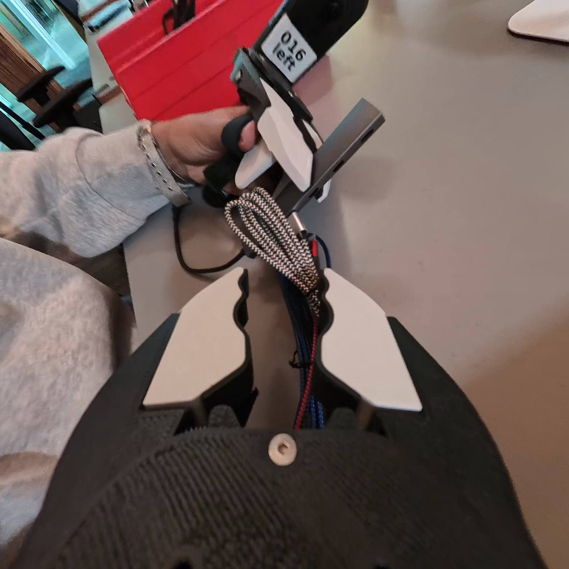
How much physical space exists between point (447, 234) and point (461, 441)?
16.2cm

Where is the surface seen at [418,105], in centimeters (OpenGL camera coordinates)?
(13.7, 18.4, -24.5)

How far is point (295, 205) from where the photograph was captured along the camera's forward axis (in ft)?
0.493

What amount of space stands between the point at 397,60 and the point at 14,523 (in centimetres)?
54.8

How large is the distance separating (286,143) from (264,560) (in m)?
0.168

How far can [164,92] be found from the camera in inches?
11.07

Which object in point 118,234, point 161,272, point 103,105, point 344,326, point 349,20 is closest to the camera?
point 344,326

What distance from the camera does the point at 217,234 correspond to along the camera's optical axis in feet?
0.814

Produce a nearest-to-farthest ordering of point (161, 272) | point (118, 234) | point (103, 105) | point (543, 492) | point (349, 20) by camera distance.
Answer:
point (543, 492), point (349, 20), point (161, 272), point (118, 234), point (103, 105)

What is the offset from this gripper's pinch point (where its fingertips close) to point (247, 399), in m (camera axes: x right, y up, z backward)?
(-0.025, -0.087, -0.020)

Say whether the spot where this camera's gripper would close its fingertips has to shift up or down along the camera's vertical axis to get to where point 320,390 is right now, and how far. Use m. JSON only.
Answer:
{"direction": "down", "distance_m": 0.041}

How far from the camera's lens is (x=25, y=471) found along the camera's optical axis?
0.160 meters

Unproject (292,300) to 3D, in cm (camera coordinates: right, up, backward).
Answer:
(0.6, -1.1, -16.3)

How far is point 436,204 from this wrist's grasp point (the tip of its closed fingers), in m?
0.141

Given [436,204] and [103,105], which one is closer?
[436,204]

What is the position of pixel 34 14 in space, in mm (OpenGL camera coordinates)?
(-4140, 4469, -3954)

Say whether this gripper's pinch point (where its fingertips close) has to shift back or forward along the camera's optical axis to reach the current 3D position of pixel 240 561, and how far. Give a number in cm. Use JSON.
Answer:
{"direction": "back", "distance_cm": 10.8}

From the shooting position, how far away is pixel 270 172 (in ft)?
0.678

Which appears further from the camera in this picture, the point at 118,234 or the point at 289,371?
the point at 118,234

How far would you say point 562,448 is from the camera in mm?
113

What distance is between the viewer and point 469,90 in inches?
9.16

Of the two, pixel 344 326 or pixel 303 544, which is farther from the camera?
pixel 344 326

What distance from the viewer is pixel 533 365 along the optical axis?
12.9 cm

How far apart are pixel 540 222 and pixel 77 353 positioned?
0.368 meters

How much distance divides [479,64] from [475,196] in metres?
0.178

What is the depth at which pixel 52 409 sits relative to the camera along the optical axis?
18.2 cm

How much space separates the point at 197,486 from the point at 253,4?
1.357 feet
